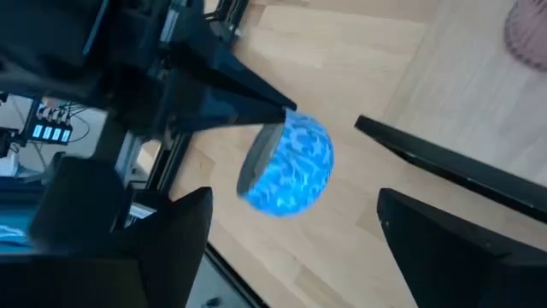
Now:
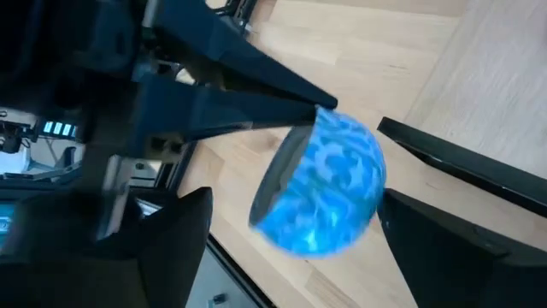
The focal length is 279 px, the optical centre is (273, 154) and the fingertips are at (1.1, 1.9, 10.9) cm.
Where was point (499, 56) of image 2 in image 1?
[462, 59]
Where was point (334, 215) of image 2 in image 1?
[305, 175]
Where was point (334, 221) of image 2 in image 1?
[305, 179]
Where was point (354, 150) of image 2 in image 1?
[313, 132]
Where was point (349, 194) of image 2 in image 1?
[314, 159]
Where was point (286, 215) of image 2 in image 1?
[272, 178]
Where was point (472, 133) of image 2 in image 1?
[439, 130]
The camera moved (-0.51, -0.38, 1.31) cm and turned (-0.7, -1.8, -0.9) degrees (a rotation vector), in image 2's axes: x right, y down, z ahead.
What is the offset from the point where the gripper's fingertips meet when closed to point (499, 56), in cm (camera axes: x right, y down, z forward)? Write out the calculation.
Match in image 1: (462, 59)
Lens distortion: small
With the camera's turn undone = (462, 59) rotated by (0.7, 1.8, 0.9) degrees = (477, 56)
Parallax in x = 477 − 499 = -22 px
Pixels from centre = 477 − 273 = 204 px
Depth = (focal length × move right − pixels from centre × move ahead) / parallax = (279 × (-0.51) − 204 × 1.31) / (-22) = (-142.29 − 267.24) / (-22) = -409.53 / (-22) = 18.6 cm
Right of the camera ≈ 15.3 cm
Down from the camera ≈ -6.7 cm
Offset = (right, down, depth) − fingertips = (15.3, -6.7, 18.6) − (1.1, 1.9, 10.9) = (14.2, -8.6, 7.7) cm
Would the fingertips close on that exact spot? no
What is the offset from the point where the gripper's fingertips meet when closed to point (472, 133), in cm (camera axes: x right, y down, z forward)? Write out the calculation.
Match in image 1: (439, 130)
Lens distortion: small
With the camera's turn undone = (439, 130) rotated by (0.7, 1.8, 0.9) degrees = (452, 129)
Parallax in x = 452 − 472 = -20 px
Pixels from centre = 452 − 273 = 179 px
Depth = (focal length × move right − pixels from centre × move ahead) / parallax = (279 × (-0.51) − 179 × 1.31) / (-20) = (-142.29 − 234.49) / (-20) = -376.78 / (-20) = 18.8 cm
Right of the camera ≈ 13.6 cm
Down from the camera ≈ -1.4 cm
Offset = (right, down, depth) − fingertips = (13.6, -1.4, 18.8) − (1.1, 1.9, 10.9) = (12.5, -3.3, 7.9) cm
Would the fingertips close on that exact spot? no
